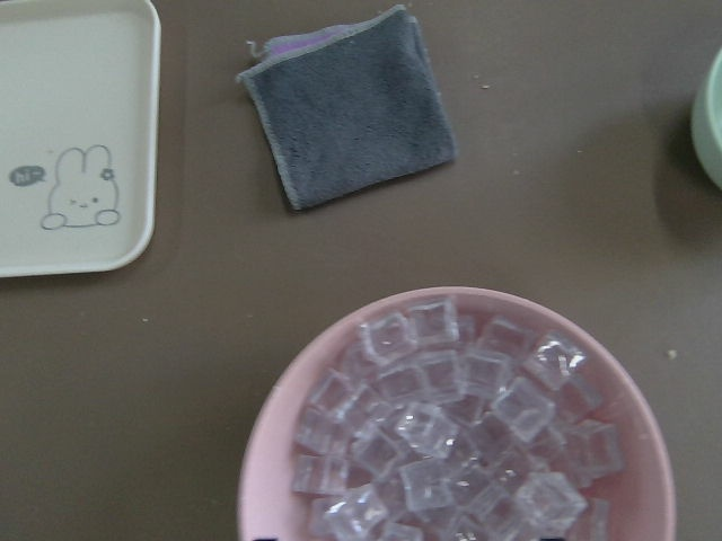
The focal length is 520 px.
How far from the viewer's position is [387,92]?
1.218 ft

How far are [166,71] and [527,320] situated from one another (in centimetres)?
32.5

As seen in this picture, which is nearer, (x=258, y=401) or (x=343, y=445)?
(x=343, y=445)

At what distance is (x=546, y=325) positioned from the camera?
0.843 ft

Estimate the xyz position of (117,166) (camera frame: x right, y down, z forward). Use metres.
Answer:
(-0.182, -0.077, 0.388)

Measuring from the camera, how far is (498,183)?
0.366m

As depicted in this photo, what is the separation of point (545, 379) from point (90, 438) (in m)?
0.301

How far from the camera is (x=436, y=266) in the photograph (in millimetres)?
359

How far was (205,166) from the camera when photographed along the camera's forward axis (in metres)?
0.385

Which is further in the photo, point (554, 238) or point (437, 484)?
point (554, 238)

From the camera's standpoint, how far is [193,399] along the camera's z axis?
14.06 inches

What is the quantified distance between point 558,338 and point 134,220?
0.977 ft

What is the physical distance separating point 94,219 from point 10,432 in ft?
0.525

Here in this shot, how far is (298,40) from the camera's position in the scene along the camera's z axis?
386mm

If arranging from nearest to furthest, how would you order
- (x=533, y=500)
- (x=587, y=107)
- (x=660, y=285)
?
(x=533, y=500) → (x=660, y=285) → (x=587, y=107)

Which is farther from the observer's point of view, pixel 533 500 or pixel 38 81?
pixel 38 81

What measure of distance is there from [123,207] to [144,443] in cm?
16.8

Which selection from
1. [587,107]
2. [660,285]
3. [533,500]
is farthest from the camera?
[587,107]

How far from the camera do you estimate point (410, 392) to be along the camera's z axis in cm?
28.3

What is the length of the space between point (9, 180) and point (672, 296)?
1.582 ft

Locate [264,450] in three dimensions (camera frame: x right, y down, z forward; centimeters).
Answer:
(-4.9, 9.1, 26.2)

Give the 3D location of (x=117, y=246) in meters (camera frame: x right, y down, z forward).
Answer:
(-0.177, -0.016, 0.378)

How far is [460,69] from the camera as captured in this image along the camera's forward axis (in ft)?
1.257
